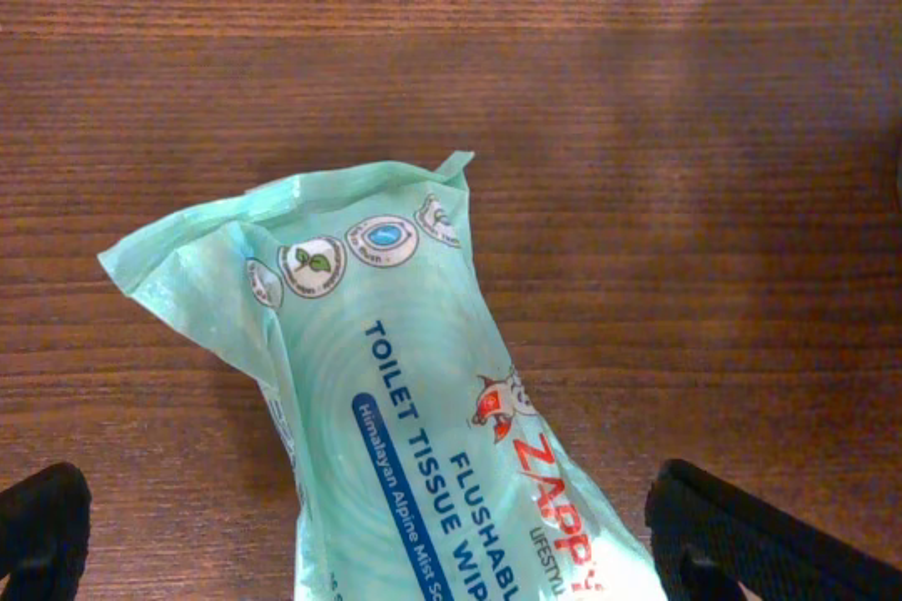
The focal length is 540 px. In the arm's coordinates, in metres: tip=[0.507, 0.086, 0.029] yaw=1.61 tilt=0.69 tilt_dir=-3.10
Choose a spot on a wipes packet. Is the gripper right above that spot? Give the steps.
Wipes packet: at (308, 274)
Where the gripper would land: (383, 489)
Error right in the picture ≈ -0.015 m
Error up in the picture ≈ 0.041 m
Picture right, in the arm's axes = (cos(yaw), sin(yaw)) = (cos(1.61), sin(1.61)) = (-0.039, 0.999)
Picture up, in the arm's axes = (-sin(yaw), cos(yaw)) = (-0.999, -0.039)
Move = error right × picture right + error up × picture up = -0.015 × (-0.039, 0.999) + 0.041 × (-0.999, -0.039) = (-0.040, -0.017) m
New position = tip + move = (0.507, 0.086) + (-0.040, -0.017) = (0.467, 0.069) m
Length of the move = √((-0.040)² + (-0.017)²) = 0.043 m
Lined up (within 0.02 m)? 0.043 ≥ 0.02, so no
